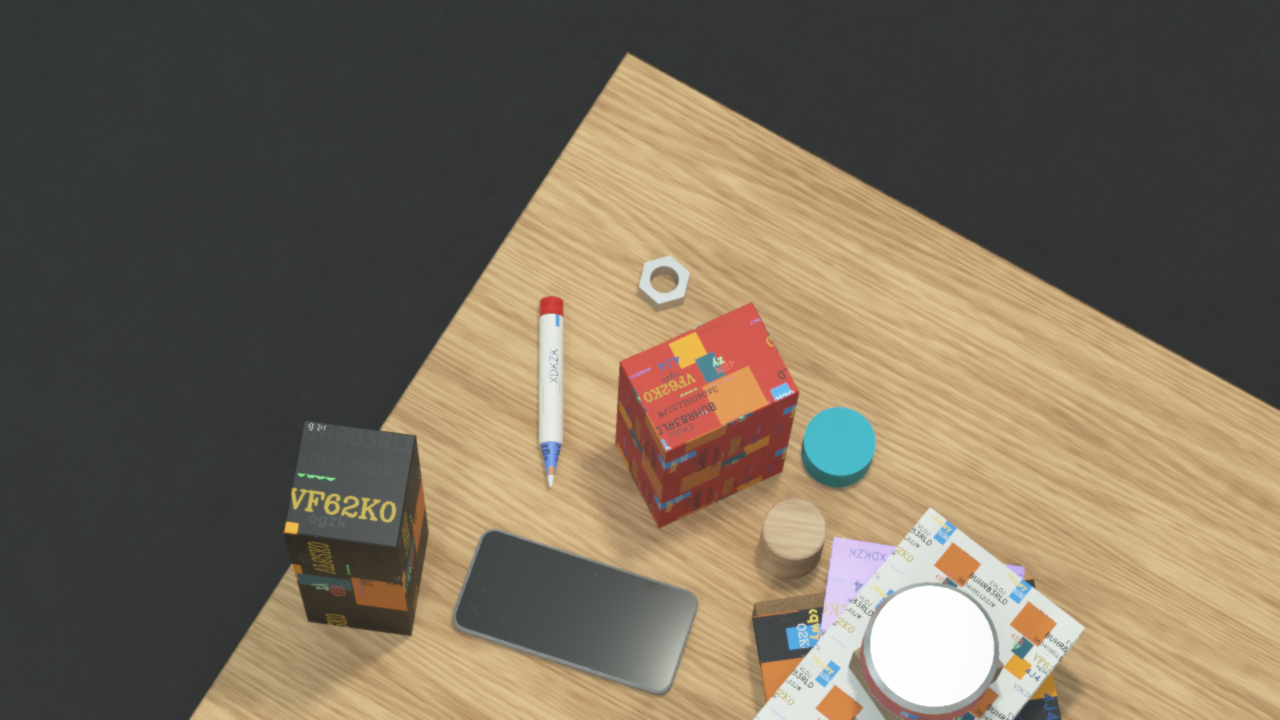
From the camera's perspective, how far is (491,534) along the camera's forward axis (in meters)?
2.197

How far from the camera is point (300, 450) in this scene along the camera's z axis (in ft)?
6.565

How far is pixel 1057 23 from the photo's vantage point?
3207 mm

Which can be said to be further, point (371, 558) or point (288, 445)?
point (288, 445)

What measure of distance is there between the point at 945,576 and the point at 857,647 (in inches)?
2.99

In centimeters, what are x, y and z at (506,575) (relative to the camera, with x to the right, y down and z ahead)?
(-9.0, 14.5, 218.8)

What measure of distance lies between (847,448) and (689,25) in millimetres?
1070

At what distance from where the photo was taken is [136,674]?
2.962 metres

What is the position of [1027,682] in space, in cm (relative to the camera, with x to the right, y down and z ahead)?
(25.0, 20.8, 209.4)

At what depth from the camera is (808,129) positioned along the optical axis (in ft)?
10.374

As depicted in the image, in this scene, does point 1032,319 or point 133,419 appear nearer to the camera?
point 1032,319

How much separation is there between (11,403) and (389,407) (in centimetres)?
35.5

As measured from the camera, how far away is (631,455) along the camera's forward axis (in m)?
2.184

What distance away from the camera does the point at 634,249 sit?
2.279 m

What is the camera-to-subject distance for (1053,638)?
210.5 cm

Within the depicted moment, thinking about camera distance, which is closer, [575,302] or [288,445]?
[575,302]

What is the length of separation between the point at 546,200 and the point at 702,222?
11.1cm
